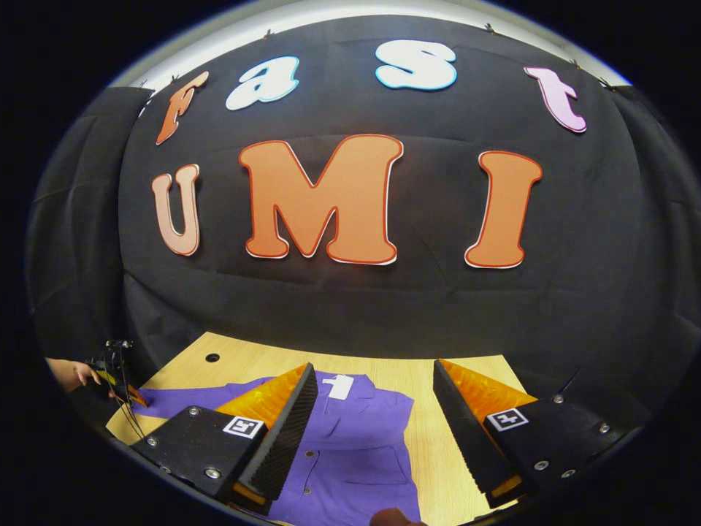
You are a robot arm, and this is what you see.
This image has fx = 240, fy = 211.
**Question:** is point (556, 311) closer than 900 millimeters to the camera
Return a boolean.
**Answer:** true

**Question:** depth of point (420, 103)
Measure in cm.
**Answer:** Somewhere near 35.3 centimeters.

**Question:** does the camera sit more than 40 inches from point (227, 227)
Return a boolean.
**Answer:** false

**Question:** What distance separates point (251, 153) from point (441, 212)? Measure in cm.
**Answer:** That's roughly 44.1 centimeters.

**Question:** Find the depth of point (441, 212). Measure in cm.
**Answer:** 44.2 centimeters from the camera.

